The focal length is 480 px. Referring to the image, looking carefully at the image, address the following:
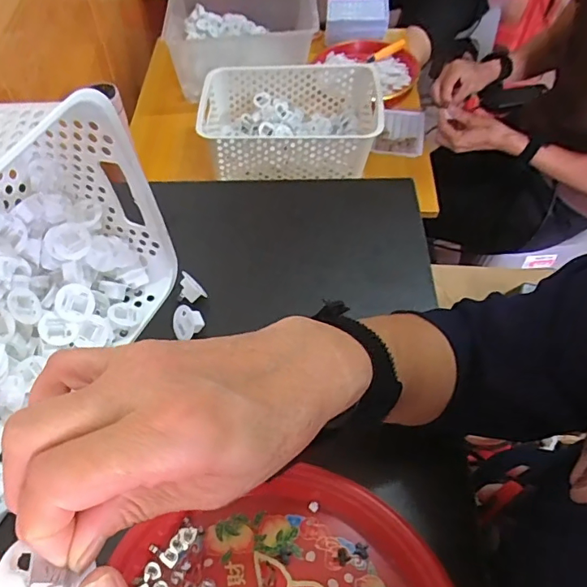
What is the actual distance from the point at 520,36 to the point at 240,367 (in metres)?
2.416

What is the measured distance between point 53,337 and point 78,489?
0.295 m

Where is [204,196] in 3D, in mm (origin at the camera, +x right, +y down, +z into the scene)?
(-105, -109, 551)

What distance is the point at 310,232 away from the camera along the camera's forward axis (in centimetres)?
52.3

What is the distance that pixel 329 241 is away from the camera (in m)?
0.520

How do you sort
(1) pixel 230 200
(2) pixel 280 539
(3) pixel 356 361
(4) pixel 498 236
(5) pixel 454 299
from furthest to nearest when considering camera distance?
(4) pixel 498 236 → (5) pixel 454 299 → (1) pixel 230 200 → (2) pixel 280 539 → (3) pixel 356 361

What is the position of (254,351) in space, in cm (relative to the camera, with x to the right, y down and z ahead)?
(-1.7, 2.4, 19.3)

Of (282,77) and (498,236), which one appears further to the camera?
(498,236)

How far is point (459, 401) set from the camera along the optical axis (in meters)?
0.350

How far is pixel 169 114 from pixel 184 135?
8.9 cm

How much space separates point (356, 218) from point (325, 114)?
573mm

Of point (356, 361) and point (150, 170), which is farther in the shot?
point (150, 170)

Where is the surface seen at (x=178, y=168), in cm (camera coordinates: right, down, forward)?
(-24.7, -25.9, 100.9)

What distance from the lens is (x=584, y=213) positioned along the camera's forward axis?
3.440ft

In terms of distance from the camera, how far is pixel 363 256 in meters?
0.513

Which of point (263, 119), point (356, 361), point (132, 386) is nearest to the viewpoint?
point (132, 386)

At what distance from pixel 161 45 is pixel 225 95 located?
0.517 feet

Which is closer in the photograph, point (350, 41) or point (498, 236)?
point (498, 236)

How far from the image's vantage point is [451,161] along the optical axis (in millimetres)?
998

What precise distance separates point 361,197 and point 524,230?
645mm

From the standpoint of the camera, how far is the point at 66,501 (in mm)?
133

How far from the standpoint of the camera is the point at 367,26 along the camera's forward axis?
1187 mm

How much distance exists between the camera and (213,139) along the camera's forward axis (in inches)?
33.06
